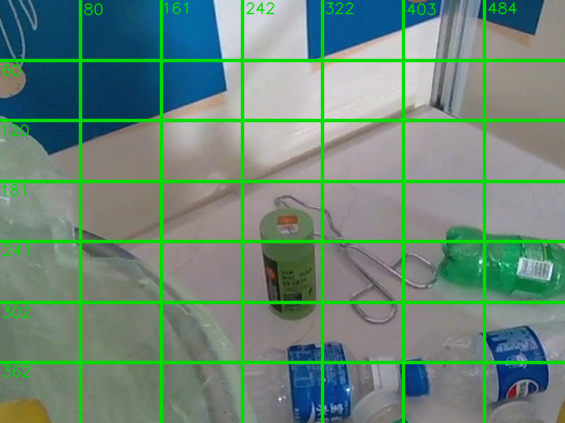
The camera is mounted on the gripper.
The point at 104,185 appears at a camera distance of 590 millimeters.
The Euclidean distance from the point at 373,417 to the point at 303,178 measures 378 millimeters.
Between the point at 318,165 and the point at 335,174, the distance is 32 millimeters.
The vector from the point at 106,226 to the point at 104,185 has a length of 56 millimeters.
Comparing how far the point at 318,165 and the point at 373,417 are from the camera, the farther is the point at 318,165.
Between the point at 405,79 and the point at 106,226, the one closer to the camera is the point at 106,226.
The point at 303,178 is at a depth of 693 millimeters.
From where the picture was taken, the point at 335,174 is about 696 millimeters away.
